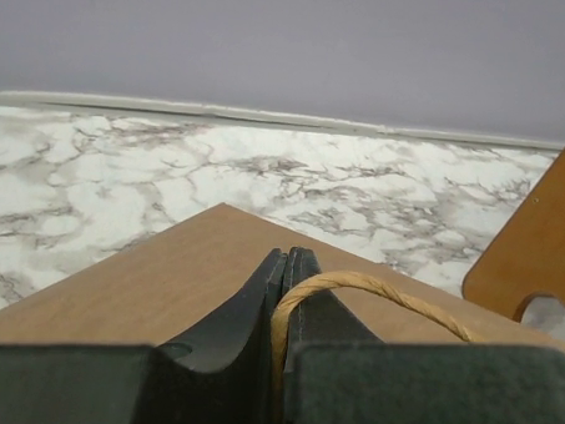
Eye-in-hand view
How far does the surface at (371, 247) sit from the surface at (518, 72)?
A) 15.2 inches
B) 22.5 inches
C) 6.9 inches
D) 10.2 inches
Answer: A
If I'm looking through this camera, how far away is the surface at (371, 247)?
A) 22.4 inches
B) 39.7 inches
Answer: A
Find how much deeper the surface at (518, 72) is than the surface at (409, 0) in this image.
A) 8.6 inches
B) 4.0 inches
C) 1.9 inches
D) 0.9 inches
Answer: B
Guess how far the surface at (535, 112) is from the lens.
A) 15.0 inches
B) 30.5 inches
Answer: B
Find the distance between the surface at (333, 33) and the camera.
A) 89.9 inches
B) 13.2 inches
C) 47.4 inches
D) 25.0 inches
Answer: D
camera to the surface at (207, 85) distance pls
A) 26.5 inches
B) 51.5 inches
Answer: A
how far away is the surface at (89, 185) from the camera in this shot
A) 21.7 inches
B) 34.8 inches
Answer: A
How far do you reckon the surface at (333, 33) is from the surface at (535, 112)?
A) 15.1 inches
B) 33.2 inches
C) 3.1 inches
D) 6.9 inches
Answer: A
